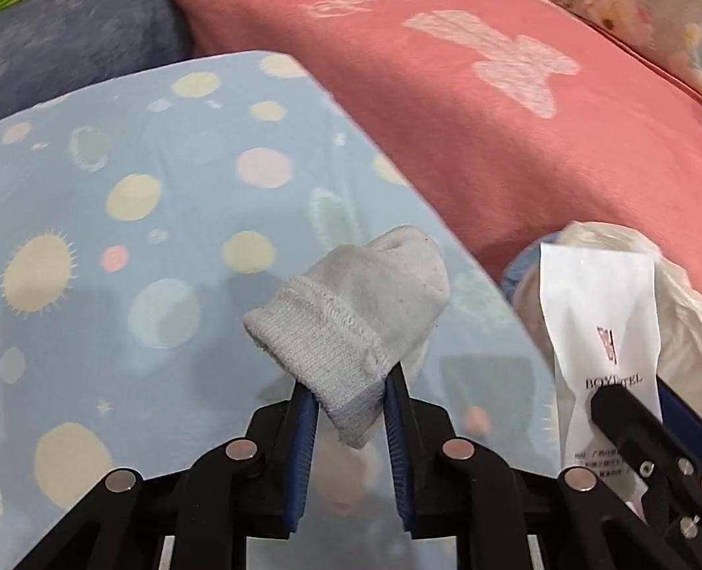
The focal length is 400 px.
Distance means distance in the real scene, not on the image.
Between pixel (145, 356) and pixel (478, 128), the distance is 14 inches.
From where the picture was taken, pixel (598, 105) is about 17 inches away.
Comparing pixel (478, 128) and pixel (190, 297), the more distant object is pixel (478, 128).
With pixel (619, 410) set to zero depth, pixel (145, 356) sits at 4 inches.
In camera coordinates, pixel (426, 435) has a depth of 3 inches.
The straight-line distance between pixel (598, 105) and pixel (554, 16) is 15 inches.
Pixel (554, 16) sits 25 inches from the camera.
